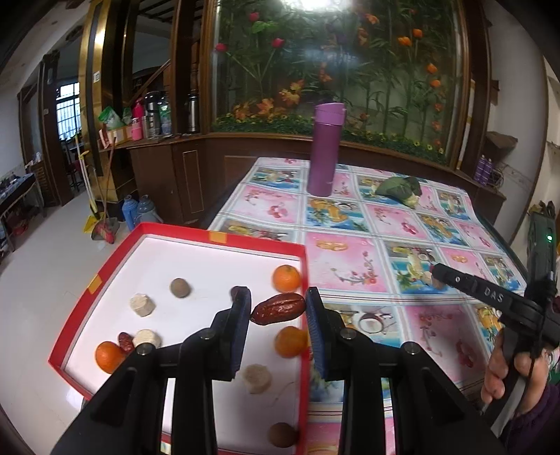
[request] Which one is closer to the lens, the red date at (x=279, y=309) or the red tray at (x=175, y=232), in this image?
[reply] the red date
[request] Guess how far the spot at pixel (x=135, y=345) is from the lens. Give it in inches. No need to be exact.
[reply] about 6 inches
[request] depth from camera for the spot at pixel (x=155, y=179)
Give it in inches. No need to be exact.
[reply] about 53 inches
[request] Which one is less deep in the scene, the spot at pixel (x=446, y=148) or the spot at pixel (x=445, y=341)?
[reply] the spot at pixel (x=445, y=341)
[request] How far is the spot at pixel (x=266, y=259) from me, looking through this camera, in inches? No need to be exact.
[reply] about 12 inches
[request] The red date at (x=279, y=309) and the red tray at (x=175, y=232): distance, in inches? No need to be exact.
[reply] about 10 inches
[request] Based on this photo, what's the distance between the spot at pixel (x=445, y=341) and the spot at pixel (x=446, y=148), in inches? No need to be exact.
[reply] about 61 inches
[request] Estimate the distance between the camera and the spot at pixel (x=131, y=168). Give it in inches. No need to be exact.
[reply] about 65 inches
